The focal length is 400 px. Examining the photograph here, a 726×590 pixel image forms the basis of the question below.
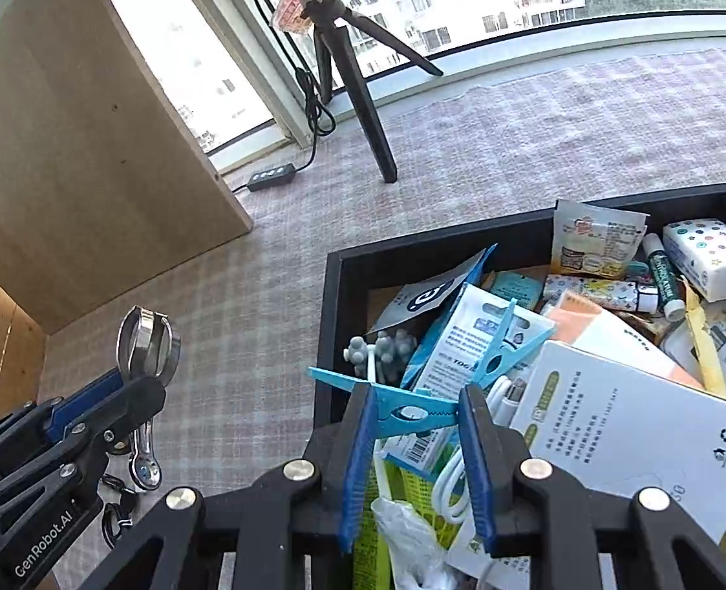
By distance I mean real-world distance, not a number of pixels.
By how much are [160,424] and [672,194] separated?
49.8 centimetres

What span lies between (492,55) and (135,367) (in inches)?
18.54

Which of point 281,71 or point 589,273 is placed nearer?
point 589,273

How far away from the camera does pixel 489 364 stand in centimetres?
18.9

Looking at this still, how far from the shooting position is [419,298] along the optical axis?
10.36 inches

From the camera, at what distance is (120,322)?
48.4 centimetres

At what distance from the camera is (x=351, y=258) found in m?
0.291

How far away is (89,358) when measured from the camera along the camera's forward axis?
19.20 inches

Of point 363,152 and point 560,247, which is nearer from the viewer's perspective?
point 560,247

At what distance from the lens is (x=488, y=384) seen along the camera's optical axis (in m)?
0.182

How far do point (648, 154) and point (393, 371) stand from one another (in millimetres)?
292

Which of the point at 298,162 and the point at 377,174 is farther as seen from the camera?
the point at 298,162

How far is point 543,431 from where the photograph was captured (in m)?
0.152

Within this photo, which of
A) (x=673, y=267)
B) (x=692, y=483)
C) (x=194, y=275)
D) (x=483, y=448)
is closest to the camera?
(x=483, y=448)

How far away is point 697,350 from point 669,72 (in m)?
0.358

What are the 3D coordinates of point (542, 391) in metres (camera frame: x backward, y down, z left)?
(-0.158, 0.043, -0.077)

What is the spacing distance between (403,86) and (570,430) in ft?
1.374

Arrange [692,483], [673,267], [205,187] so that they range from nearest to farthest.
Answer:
[692,483], [673,267], [205,187]

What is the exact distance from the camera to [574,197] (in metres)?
0.286

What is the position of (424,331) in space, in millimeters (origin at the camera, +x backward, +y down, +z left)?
(-244, 22, -38)

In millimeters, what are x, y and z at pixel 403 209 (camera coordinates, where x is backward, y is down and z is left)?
(-354, -77, -35)

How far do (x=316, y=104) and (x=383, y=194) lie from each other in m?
0.114

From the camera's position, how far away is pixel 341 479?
7.5 centimetres
